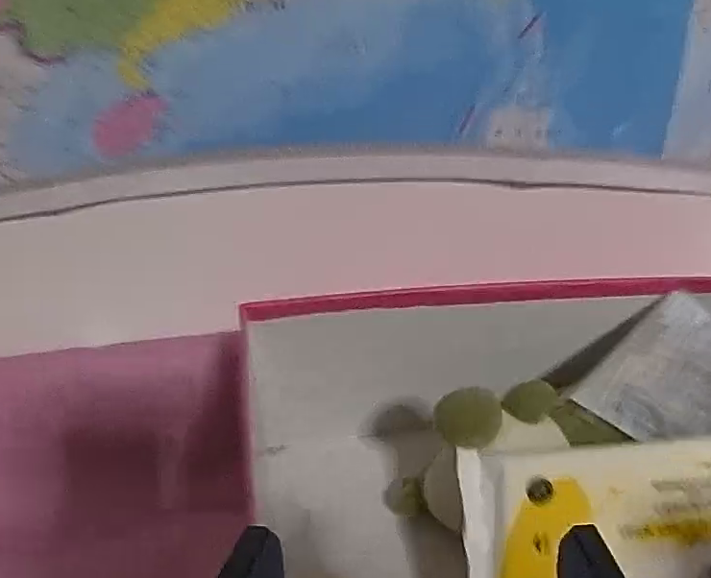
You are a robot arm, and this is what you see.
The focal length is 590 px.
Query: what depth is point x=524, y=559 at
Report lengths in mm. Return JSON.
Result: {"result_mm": 201}
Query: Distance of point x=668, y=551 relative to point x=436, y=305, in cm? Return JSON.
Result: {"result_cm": 14}
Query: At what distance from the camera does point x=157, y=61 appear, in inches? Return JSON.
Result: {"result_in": 10}
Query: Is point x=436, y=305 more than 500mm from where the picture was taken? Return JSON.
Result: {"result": false}
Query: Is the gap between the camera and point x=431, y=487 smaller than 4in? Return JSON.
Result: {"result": false}
